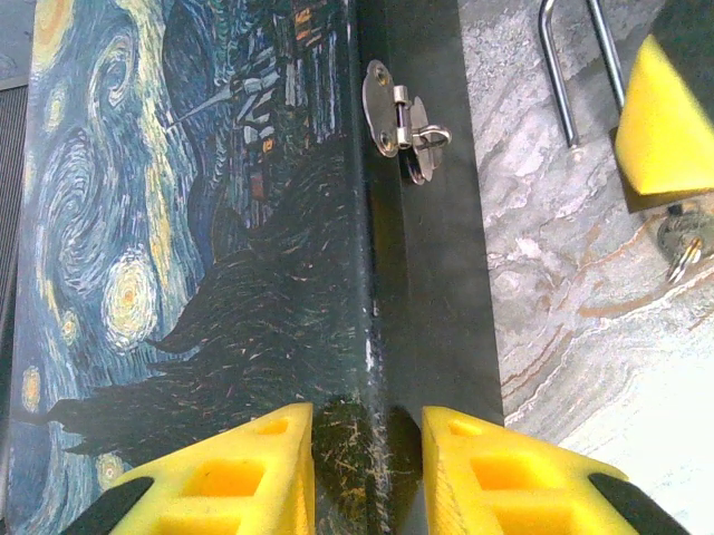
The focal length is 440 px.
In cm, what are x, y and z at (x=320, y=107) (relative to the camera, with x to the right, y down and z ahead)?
(-0.9, -3.6, 9.9)

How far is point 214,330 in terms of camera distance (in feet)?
0.373

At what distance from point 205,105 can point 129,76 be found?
1.87 inches

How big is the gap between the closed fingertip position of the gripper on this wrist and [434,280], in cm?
4.2

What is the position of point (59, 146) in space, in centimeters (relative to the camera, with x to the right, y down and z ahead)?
(-12.0, -4.8, 17.2)

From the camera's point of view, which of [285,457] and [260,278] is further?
[260,278]

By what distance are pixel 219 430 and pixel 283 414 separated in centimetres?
3.4

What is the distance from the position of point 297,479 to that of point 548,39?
6.44 inches

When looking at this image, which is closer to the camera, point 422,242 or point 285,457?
point 285,457

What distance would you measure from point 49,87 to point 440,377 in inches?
7.78

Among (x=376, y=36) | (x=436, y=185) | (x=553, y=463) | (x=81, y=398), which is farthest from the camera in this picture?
(x=81, y=398)

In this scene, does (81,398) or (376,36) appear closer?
(376,36)

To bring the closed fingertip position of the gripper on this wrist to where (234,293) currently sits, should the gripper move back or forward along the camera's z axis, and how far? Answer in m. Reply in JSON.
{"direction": "forward", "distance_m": 0.018}

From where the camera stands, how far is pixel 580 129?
147 millimetres

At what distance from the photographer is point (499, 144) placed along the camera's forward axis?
0.162m

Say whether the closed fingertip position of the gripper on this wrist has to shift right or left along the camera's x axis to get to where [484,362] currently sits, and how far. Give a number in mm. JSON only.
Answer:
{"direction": "right", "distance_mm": 38}

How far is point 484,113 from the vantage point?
166mm

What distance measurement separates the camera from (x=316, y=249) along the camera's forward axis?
9.7 centimetres

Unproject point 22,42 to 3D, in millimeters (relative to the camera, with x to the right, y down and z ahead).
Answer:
(-298, -198, 381)

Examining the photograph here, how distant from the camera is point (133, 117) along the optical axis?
0.473ft

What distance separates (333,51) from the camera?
0.098 meters

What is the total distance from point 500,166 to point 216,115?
0.100 m

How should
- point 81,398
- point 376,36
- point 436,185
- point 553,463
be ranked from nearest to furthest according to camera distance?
point 553,463 → point 376,36 → point 436,185 → point 81,398

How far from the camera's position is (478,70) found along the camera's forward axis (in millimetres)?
169

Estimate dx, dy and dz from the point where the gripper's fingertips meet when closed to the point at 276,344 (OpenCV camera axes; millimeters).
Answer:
(-21, -17, 8)

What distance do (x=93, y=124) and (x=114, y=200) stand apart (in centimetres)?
3.6

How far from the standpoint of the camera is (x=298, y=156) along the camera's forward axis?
3.99 inches
